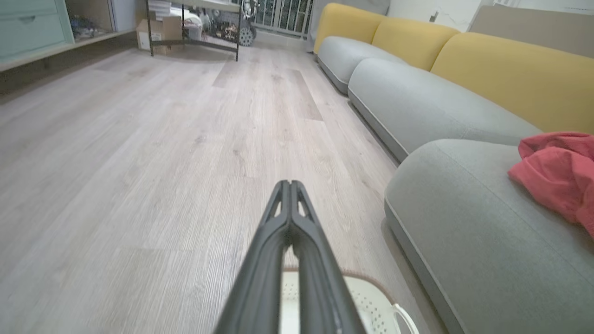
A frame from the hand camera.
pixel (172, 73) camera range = 1.565 meters
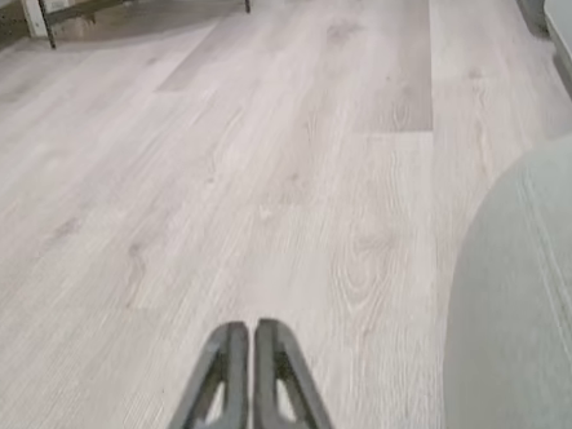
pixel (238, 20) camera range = 2.293 meters
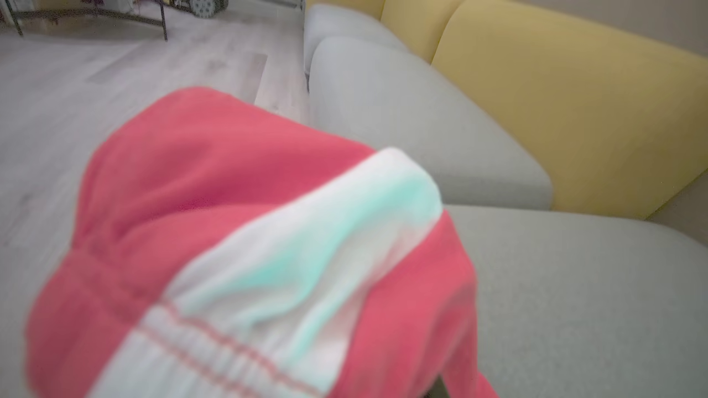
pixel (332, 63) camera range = 1.012 meters
